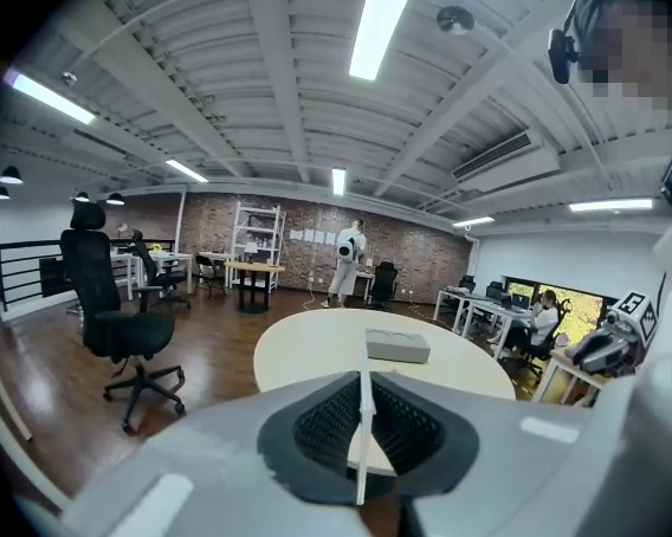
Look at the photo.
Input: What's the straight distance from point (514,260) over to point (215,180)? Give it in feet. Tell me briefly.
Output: 24.1 ft or so.
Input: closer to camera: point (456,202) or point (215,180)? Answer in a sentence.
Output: It looks like point (456,202) is nearer.
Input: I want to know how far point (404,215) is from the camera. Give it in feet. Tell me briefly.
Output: About 13.8 ft.
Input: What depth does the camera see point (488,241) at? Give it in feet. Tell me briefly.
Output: About 12.6 ft.
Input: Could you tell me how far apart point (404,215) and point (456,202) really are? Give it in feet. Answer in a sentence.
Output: They're about 4.4 ft apart.
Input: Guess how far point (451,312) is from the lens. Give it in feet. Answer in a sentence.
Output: That's 12.7 ft.
